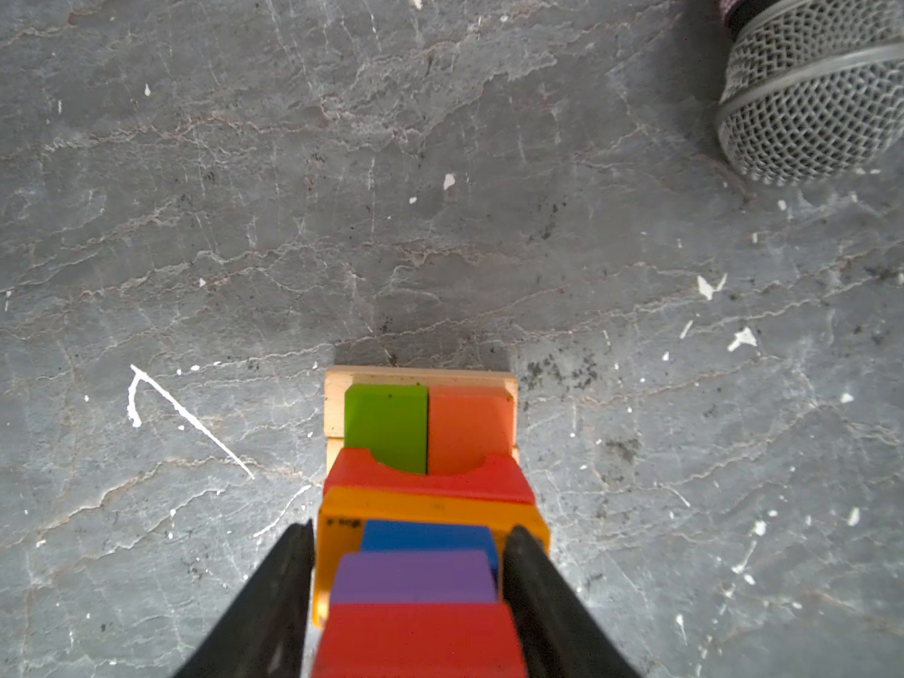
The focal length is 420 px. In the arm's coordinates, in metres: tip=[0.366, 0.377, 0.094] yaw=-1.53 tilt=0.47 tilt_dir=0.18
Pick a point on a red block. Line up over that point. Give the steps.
Red block: pixel (456, 640)
Where the gripper would land: (403, 543)
Gap right in the picture ≈ 0.011 m
Gap up in the picture ≈ 0.002 m
Picture right, in the arm's axes = (cos(yaw), sin(yaw)) = (cos(-1.53), sin(-1.53)) = (0.041, -0.999)
Picture up, in the arm's axes = (-sin(yaw), cos(yaw)) = (0.999, 0.041)
Move = gap right · picture right + gap up · picture up = 0.011 · (0.041, -0.999) + 0.002 · (0.999, 0.041) = (0.002, -0.011) m
Target = tip + move = (0.366, 0.377) + (0.002, -0.011) = (0.368, 0.366) m
Distance to move = √(0.002² + (-0.011)²) = 0.011 m
Lined up already (within 0.02 m)? 0.011 < 0.02, so yes
